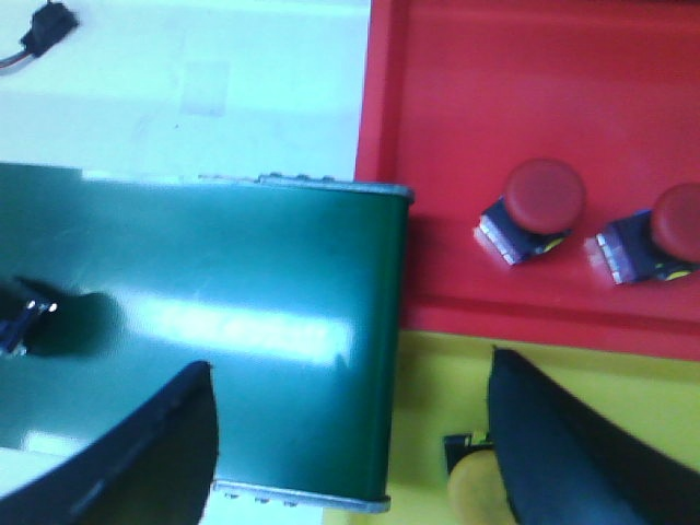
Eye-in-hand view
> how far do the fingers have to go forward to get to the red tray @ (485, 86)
Approximately 27.2 centimetres.
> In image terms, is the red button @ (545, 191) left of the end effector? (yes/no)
no
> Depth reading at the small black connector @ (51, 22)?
The depth is 37.6 centimetres.
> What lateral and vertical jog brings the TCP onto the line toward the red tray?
Shift 8.6 centimetres right and 4.6 centimetres up.
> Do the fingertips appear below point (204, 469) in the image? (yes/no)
No.
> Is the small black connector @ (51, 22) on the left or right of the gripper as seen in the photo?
Left, no doubt.
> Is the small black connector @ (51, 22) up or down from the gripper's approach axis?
The gripper should go up.
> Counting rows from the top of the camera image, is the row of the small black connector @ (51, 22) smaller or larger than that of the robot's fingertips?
The row number is smaller for the small black connector @ (51, 22).
